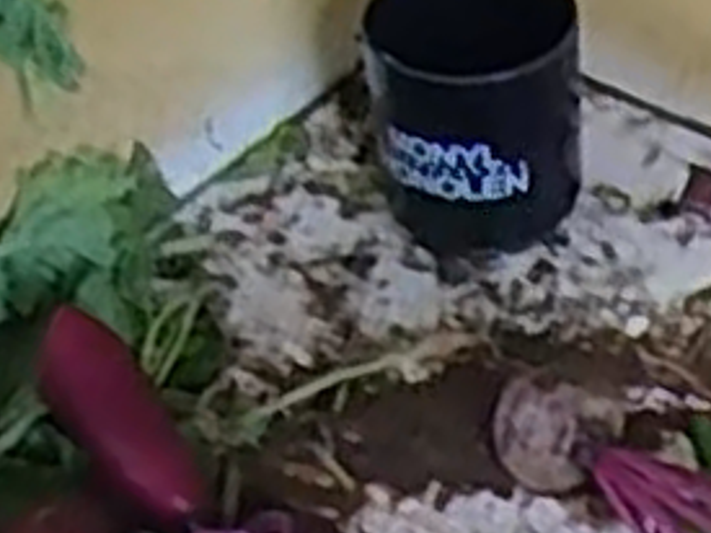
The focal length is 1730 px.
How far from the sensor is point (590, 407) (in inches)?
23.27

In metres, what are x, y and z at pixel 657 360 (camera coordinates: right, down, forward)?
(0.116, 0.036, 0.655)

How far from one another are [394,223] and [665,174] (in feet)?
0.387

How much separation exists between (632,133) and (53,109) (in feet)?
0.826

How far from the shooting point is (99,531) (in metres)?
0.568

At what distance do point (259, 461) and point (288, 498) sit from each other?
0.83 inches

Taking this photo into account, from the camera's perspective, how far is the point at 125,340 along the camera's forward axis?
2.191ft

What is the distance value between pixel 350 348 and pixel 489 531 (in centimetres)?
10.8

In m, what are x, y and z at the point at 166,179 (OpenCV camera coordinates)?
(-0.079, -0.036, 0.740)

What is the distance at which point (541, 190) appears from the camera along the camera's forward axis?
69.4cm

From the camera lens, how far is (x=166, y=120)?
0.725m

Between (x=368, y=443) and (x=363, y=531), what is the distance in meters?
0.034

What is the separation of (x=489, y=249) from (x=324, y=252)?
6.9cm

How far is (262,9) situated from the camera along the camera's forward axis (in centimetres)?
74.1

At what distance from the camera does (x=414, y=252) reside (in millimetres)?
719

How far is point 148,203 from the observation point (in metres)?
0.709

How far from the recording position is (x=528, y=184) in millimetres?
687

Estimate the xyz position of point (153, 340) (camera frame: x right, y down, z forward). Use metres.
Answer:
(-0.078, 0.029, 0.675)
